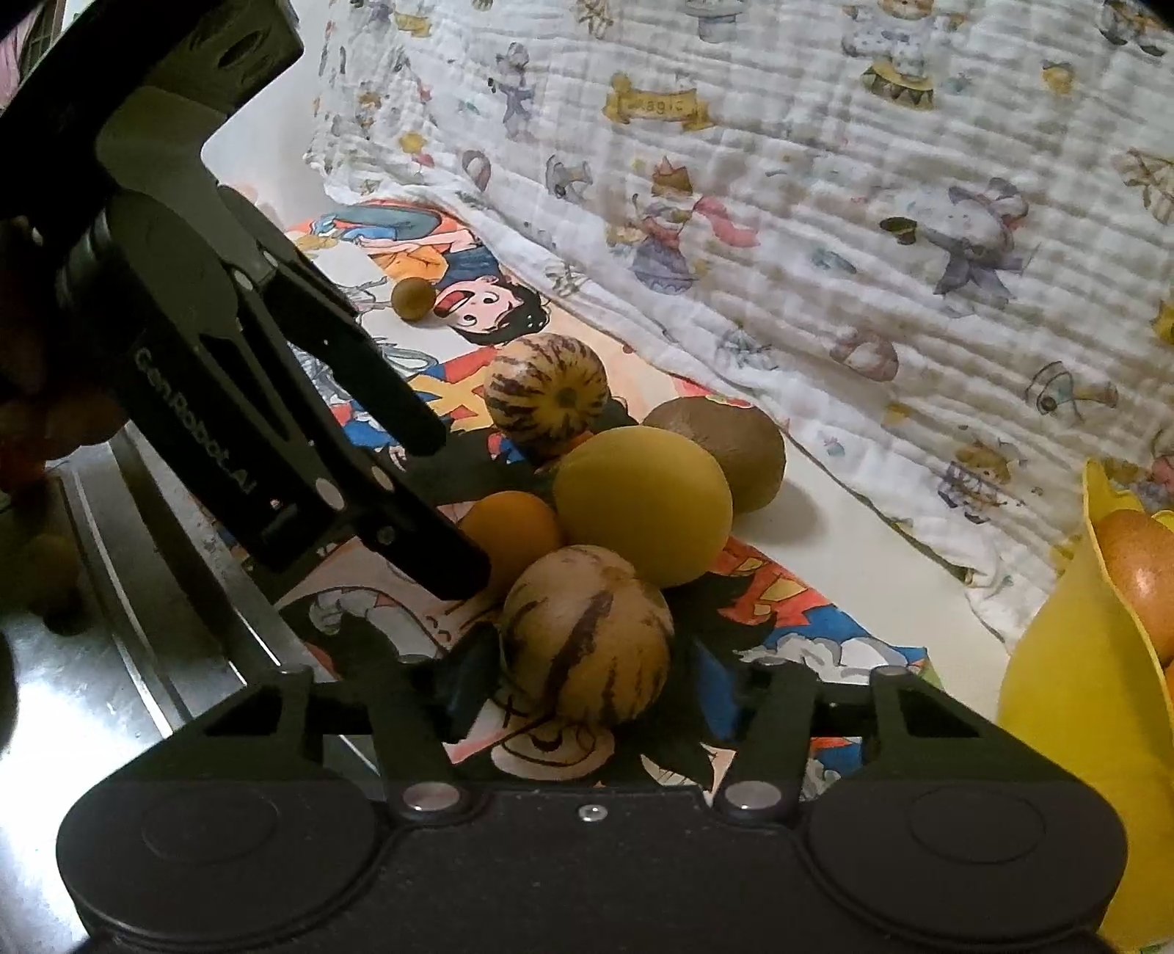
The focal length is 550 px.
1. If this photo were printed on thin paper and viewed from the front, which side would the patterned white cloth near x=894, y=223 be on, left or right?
right
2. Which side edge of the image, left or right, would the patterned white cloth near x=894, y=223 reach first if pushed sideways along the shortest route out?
right
